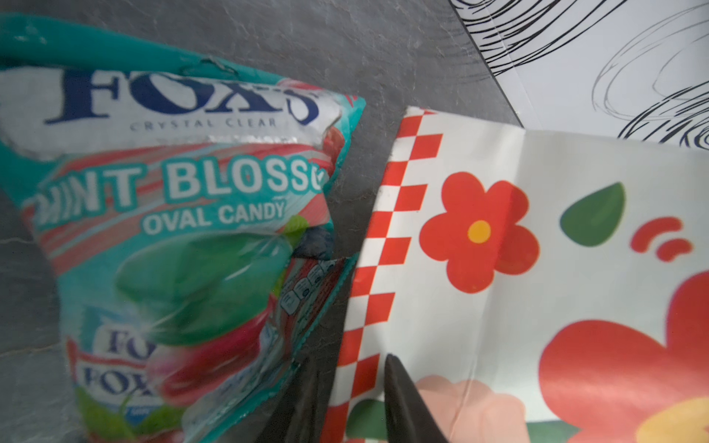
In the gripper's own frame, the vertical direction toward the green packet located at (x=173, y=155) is up.
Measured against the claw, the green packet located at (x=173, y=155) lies left.
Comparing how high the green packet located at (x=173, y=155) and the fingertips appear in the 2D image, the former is higher.
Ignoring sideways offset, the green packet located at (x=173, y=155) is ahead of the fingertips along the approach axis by 8mm.
